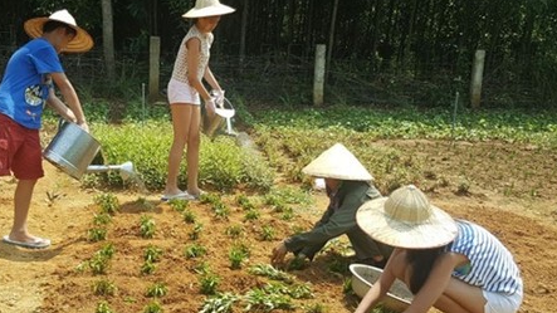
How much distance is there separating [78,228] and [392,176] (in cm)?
346

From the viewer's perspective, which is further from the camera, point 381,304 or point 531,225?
point 531,225

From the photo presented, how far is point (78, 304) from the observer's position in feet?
13.0

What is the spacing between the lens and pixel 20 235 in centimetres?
484

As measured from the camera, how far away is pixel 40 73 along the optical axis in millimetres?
4555

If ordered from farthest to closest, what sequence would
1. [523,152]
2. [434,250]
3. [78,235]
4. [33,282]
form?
[523,152]
[78,235]
[33,282]
[434,250]

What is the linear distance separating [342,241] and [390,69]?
9271 mm

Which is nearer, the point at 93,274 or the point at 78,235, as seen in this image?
the point at 93,274

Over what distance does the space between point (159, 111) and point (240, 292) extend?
23.6 ft

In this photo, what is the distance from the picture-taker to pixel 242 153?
746 cm

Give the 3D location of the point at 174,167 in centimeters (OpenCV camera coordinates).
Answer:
(-88, 10, 600)

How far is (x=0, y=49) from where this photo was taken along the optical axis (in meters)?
12.5

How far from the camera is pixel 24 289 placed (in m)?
4.19

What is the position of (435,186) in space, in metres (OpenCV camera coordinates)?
(1.61, 0.31, 7.40)

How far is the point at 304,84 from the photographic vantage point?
13.2 metres

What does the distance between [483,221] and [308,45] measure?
8.95 m

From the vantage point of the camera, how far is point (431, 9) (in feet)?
48.6

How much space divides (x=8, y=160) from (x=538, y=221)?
4.62 metres

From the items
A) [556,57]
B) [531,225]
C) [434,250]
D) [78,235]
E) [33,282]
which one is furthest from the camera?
[556,57]

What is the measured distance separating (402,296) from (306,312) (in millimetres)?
612

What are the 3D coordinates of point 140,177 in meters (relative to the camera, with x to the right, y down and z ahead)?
(-1.21, 0.19, 6.21)

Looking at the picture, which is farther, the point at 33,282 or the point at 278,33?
the point at 278,33

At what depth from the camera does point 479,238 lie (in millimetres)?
3576
